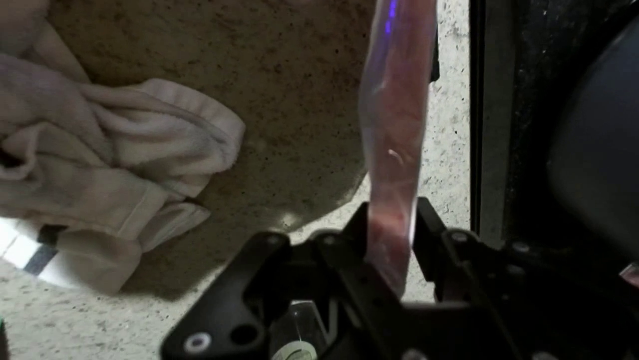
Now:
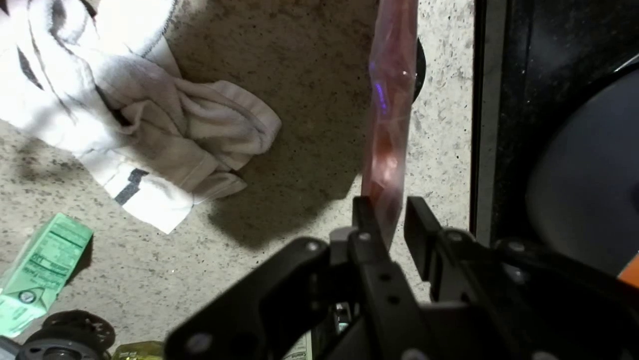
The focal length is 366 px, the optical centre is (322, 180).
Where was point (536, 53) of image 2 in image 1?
out of view
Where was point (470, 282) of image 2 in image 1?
on the gripper
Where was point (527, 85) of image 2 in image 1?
[543, 31]
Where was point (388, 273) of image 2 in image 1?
on the gripper
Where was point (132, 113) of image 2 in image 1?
[20, 145]
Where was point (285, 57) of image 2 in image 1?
[238, 34]
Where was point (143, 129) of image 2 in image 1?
[44, 167]
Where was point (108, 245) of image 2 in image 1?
[30, 329]
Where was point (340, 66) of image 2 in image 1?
[312, 38]
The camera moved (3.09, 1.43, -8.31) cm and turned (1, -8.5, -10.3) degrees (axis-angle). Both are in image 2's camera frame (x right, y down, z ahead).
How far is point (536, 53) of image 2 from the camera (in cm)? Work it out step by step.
Same point in image 1: out of view, so can't triangulate
Depth ≈ 29.8 cm
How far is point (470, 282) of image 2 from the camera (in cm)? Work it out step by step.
Same point in image 1: it moves with the camera, so can't triangulate
Depth ≈ 9.6 cm
